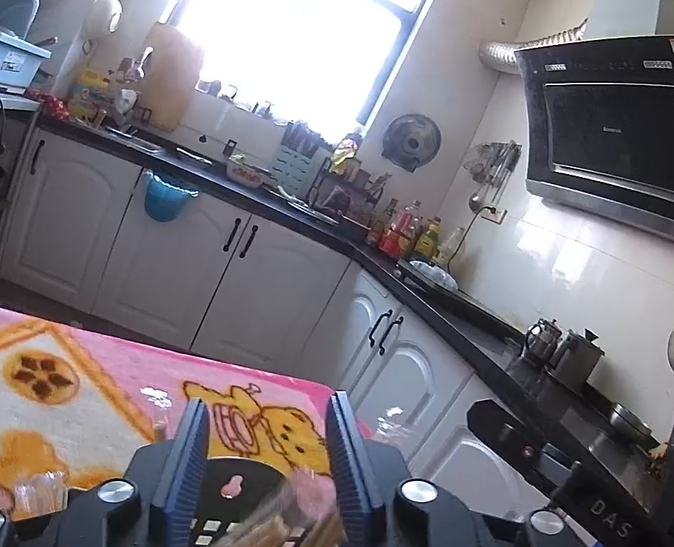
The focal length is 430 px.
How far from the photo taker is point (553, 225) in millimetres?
1571

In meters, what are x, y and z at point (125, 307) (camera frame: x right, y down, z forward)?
(-0.778, 0.118, 1.468)

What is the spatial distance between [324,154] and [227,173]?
1.680ft

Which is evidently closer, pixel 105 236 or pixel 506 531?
pixel 506 531

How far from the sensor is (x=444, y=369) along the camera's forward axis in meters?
0.994

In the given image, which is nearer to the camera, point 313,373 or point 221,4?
point 313,373

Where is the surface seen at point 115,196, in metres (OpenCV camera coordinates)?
(-0.742, -0.279, 1.328)

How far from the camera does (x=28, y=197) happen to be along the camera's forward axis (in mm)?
1228

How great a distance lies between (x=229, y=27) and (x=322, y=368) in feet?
5.496

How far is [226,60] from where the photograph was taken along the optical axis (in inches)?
75.17

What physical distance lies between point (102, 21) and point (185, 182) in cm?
87.3

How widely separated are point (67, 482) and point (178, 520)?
31.4 centimetres

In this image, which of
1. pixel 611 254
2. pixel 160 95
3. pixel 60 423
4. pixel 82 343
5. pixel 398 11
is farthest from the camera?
pixel 398 11

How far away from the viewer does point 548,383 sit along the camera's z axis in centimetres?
102.5

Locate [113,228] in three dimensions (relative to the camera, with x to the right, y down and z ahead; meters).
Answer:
(-0.766, -0.169, 1.360)

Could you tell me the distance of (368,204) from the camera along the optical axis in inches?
82.65

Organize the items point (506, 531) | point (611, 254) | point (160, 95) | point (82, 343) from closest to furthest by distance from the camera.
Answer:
1. point (506, 531)
2. point (82, 343)
3. point (611, 254)
4. point (160, 95)

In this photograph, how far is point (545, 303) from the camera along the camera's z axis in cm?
146.9

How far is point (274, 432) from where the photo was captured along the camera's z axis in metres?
0.539

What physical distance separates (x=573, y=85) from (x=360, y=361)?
1.233m

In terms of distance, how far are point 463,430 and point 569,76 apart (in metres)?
1.253

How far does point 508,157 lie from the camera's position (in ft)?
6.403

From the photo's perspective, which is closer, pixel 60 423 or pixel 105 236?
pixel 60 423
